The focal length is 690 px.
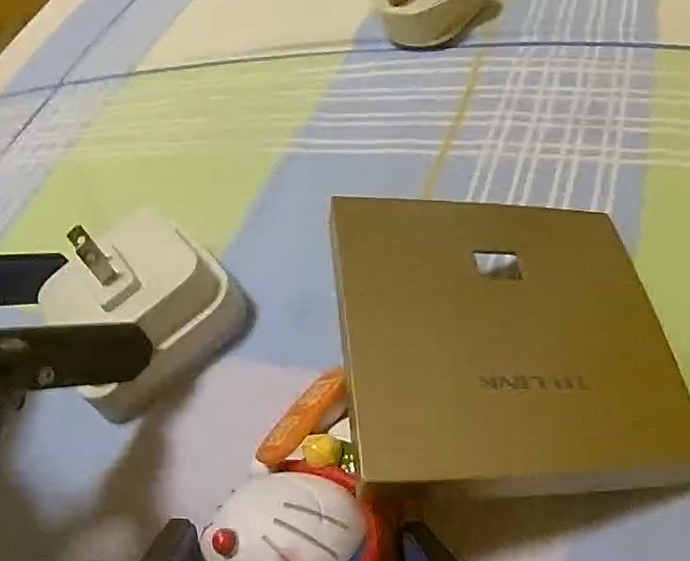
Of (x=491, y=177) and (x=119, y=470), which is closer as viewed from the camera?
(x=119, y=470)

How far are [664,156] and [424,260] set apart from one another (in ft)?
0.355

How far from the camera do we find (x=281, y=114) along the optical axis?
12.37 inches

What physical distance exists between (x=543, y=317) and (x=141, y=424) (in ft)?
0.436

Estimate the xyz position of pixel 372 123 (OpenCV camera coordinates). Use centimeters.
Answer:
(1.2, -6.5, 28.8)

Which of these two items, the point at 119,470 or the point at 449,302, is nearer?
the point at 449,302

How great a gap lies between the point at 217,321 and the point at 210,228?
63 mm

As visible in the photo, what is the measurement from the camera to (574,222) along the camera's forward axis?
199 millimetres

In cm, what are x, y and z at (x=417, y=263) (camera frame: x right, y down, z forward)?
(1.8, -0.4, 18.0)

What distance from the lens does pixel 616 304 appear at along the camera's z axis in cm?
17.8

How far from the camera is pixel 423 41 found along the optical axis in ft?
1.009

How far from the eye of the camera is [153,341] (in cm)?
21.7

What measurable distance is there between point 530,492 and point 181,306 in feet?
0.406

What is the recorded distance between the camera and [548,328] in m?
0.169

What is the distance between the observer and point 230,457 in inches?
8.00

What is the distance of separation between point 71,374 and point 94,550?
58mm

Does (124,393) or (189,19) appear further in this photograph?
(189,19)

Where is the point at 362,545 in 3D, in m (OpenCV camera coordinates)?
(0.004, 0.048, 0.121)

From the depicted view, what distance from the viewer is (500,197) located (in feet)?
0.779

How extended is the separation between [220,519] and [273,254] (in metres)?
0.141

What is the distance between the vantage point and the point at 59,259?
245 millimetres

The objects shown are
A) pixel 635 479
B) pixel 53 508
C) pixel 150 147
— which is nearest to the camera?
pixel 635 479

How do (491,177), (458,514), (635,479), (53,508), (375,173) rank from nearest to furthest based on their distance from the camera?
1. (635,479)
2. (458,514)
3. (53,508)
4. (491,177)
5. (375,173)
